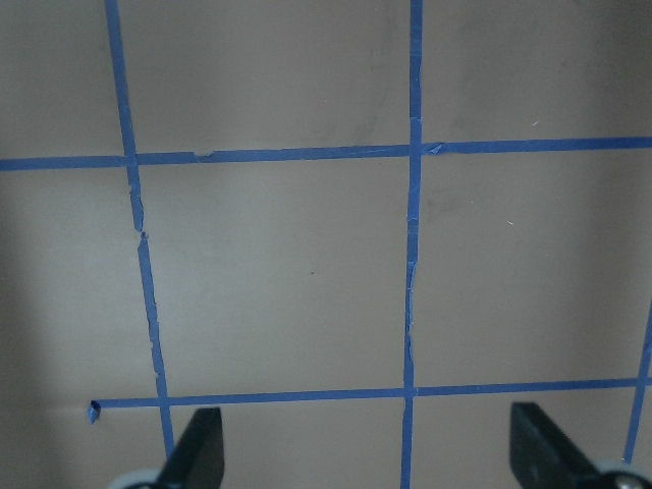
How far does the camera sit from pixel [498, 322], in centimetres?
about 45 cm
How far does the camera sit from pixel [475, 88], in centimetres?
about 39 cm
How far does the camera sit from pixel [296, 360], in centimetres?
about 46 cm
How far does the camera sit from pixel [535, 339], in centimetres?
about 46 cm
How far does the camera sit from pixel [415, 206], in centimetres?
about 42 cm
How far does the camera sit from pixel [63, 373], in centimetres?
about 45 cm
